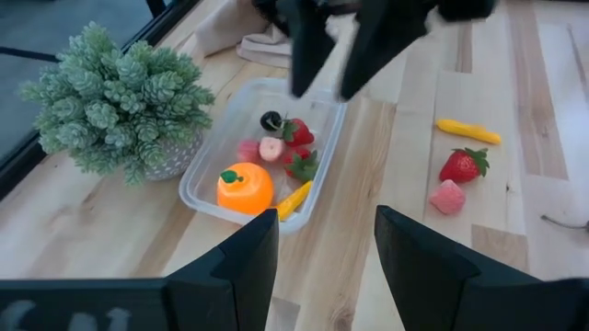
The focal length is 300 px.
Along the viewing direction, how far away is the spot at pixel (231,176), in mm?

The camera sees the spot at pixel (231,176) at a depth of 271 mm.

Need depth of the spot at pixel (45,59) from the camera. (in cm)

The camera sees the spot at pixel (45,59) at a depth of 215.5 cm.

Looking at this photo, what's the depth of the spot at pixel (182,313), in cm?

From the viewpoint of this photo, the spot at pixel (182,313) is 3.9 cm away.

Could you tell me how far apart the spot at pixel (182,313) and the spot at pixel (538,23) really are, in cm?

The vector from the spot at pixel (182,313) to the spot at pixel (538,23) has a length of 61.3 cm.

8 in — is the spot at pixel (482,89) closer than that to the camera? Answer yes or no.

No

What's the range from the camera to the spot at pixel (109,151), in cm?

The estimated depth of the spot at pixel (109,151) from the camera is 25.3 cm.

